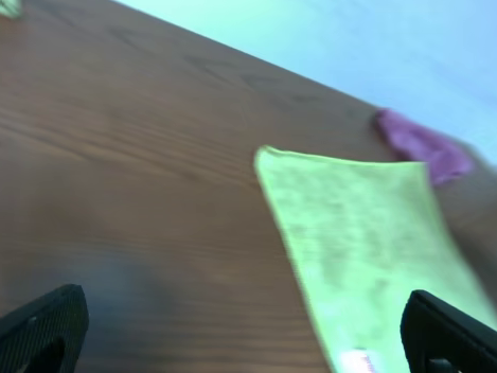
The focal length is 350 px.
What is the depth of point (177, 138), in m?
0.373
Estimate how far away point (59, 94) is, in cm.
33.1
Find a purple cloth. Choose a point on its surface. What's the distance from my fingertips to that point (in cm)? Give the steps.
Where the fingertips would meet: pixel (238, 304), depth ≈ 9.5 cm
Purple cloth: pixel (424, 145), depth ≈ 65.0 cm
Forward = object depth - fingertip depth = 65.0 - 9.5 = 55.5 cm
Right of the fingertips ≈ 34.6 cm
Down from the fingertips ≈ -10.4 cm
Total distance = √(forward² + right² + down²) = √(55.5² + 34.6² + (-10.4)²) = 66.2 cm
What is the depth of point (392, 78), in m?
0.801
